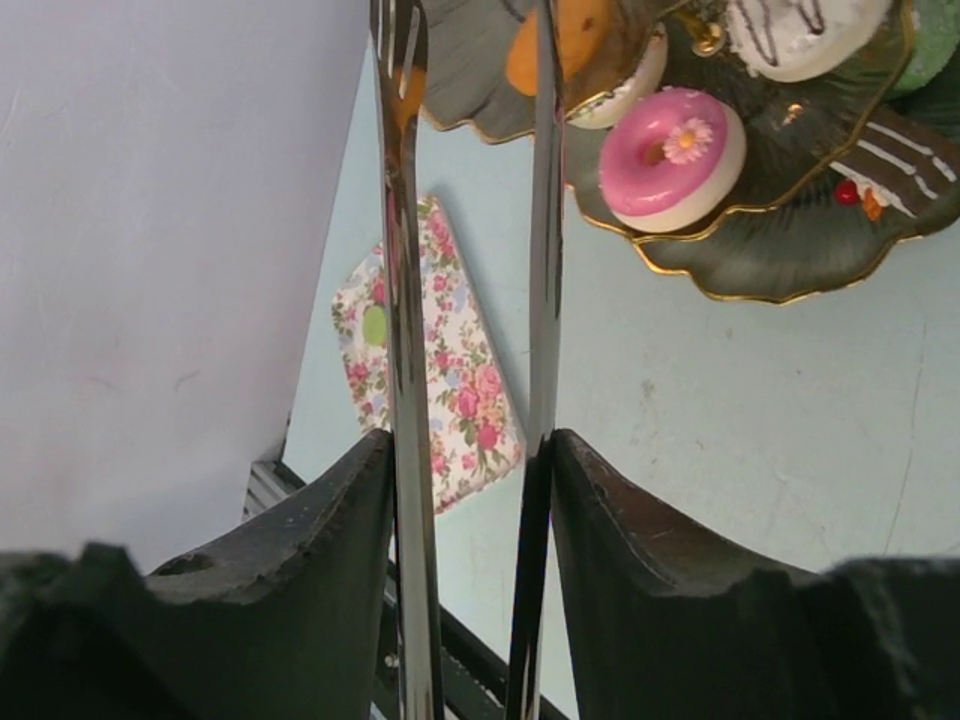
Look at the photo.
Query: Robot, how far are your fingertips from the pink iced toy doughnut, in mm? Answer in a sentence.
Result: It's 197 mm.
Query: If the gripper moves 550 mm in the direction it points, is it still short of the floral cloth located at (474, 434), or not? Yes or no?
Result: no
Query: How far is the floral cloth laterally from where the fingertips are, in mm? Tell me briefly.
Result: About 2 mm to the right, I think.
